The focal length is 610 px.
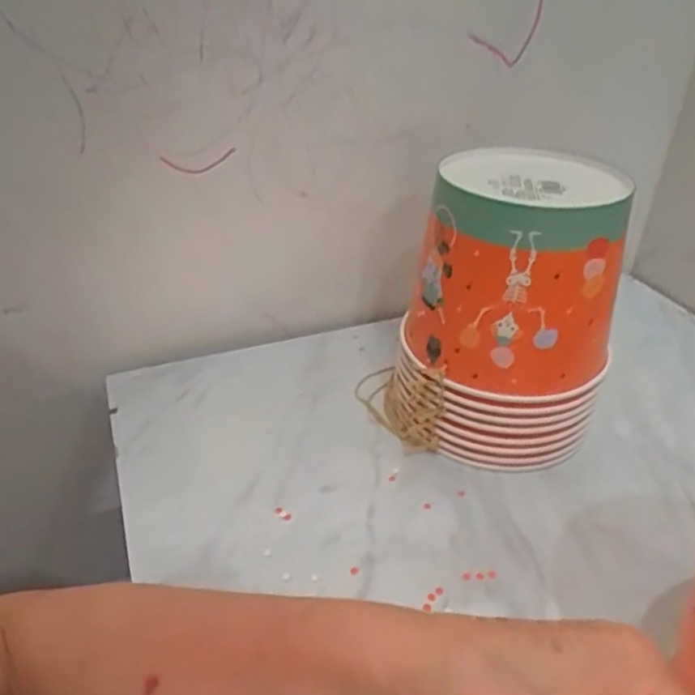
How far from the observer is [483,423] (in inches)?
17.55

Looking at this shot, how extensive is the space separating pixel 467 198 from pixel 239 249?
0.24 metres

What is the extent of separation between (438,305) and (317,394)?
156mm

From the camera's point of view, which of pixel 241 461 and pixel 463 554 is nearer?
pixel 463 554

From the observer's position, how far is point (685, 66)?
2.033 feet

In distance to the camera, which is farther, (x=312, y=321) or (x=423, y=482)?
(x=312, y=321)

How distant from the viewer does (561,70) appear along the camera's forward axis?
584 millimetres

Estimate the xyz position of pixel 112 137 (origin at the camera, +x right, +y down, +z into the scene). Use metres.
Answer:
(-0.190, -0.170, 0.498)

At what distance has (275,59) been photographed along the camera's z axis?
47.5 cm

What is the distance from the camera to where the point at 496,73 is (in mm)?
550

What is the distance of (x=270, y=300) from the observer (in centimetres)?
59.6

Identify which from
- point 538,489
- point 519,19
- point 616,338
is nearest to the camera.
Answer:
point 538,489

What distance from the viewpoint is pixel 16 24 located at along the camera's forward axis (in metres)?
0.41

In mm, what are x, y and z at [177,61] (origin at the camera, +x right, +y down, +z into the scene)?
(-116, -196, 422)

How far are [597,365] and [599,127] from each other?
32.8 cm

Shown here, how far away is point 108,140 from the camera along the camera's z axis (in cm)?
49.7

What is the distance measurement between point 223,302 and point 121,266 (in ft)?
0.32

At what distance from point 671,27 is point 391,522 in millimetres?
545

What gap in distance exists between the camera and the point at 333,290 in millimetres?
616

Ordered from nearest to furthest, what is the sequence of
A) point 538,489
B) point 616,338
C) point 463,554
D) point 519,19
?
point 463,554 → point 538,489 → point 519,19 → point 616,338

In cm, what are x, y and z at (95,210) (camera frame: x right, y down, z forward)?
(-21.8, -11.9, 53.3)

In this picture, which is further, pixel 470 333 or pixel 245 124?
pixel 245 124

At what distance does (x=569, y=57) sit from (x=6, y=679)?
2.092ft
